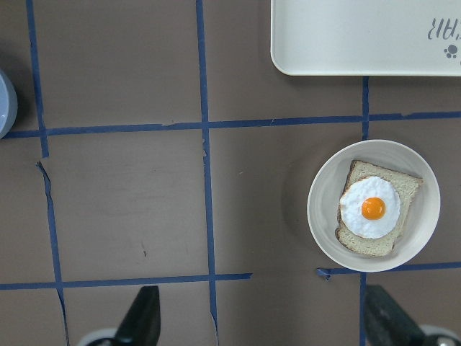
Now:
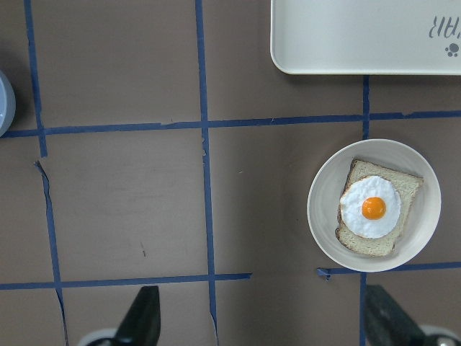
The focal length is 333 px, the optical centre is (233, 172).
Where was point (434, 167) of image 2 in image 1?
[433, 168]
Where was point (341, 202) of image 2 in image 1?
[341, 202]
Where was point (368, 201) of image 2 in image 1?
[368, 201]
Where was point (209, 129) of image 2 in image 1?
[210, 130]
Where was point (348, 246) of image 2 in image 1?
[348, 246]
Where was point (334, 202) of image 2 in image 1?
[334, 203]
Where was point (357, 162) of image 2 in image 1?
[357, 163]
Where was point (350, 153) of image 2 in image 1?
[350, 153]
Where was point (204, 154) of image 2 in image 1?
[204, 155]
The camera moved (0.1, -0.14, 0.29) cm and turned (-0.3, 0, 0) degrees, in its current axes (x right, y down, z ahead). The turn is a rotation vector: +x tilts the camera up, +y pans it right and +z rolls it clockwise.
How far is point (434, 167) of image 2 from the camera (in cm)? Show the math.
Match in image 1: (433, 168)
Lens distortion: small
Corrected for the turn = (433, 168) rotated by (0.3, 0, 0) degrees = (433, 166)
Parallax in x = 433 − 434 = -1 px, too small to triangulate
Estimated depth ≈ 51.0 cm
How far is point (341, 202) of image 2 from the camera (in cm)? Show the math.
Match in image 1: (341, 202)
Lens distortion: small
Corrected for the turn = (341, 202) rotated by (0.3, 0, 0) degrees = (341, 200)
Parallax in y = 200 − 202 = -2 px, too small to triangulate
Estimated depth ≈ 48.8 cm
